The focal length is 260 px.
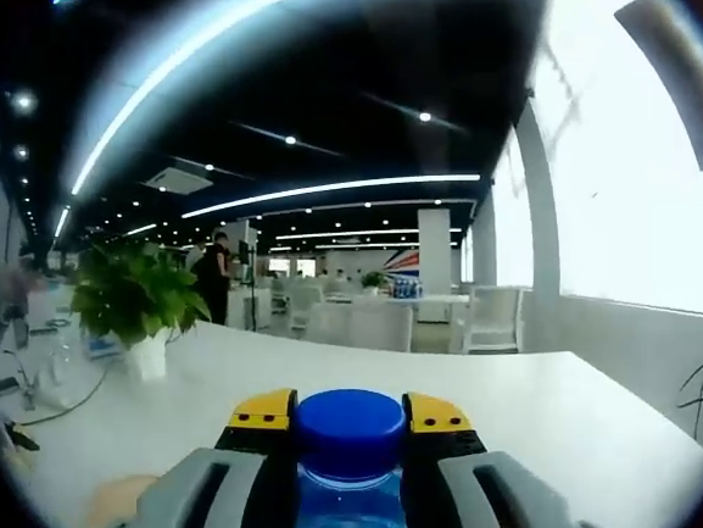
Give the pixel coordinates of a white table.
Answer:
[561, 418]

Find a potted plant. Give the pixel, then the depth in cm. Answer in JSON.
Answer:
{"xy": [137, 299], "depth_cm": 39.2}

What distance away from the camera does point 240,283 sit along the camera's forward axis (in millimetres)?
3880

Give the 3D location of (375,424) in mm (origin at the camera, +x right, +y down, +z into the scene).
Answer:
(8, 51, 70)

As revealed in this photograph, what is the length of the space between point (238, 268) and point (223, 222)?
66.20 inches

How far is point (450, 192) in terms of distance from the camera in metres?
4.32

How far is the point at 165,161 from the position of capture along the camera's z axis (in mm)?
2852

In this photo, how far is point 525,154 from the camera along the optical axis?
1843mm

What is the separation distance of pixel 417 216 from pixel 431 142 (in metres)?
1.94

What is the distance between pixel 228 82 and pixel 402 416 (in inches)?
111.71

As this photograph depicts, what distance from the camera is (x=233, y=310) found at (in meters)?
3.66

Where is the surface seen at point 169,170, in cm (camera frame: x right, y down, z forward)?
(-276.7, -144.0, 303.3)

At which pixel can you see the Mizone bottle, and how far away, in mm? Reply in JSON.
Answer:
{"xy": [351, 479], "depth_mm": 63}

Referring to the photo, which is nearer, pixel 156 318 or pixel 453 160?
pixel 156 318

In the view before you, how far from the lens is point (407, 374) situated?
0.65 m

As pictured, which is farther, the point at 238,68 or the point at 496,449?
the point at 238,68

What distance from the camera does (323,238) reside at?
509.5 centimetres

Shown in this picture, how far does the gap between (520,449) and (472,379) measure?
32.5 centimetres

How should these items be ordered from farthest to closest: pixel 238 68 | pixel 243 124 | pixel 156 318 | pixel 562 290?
pixel 243 124
pixel 238 68
pixel 562 290
pixel 156 318

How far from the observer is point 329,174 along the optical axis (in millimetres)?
3774
